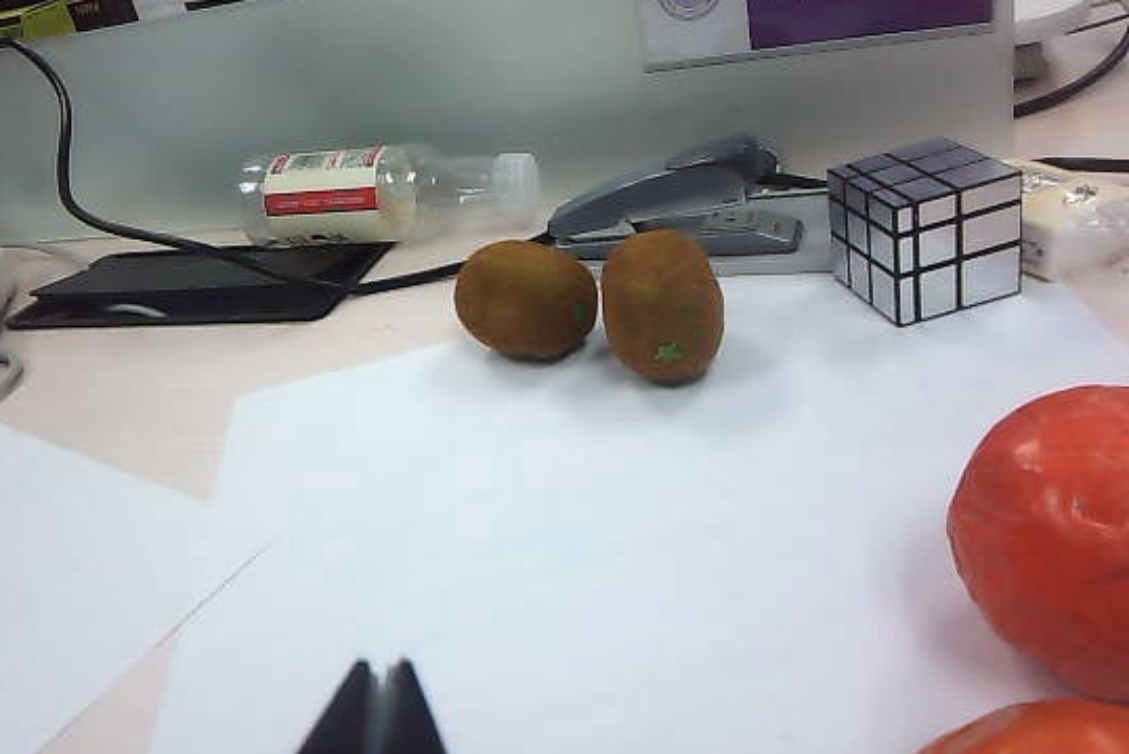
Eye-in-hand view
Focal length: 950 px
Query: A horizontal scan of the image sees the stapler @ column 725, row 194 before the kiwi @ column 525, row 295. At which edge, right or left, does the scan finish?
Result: Left.
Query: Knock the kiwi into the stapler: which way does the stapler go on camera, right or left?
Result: Right.
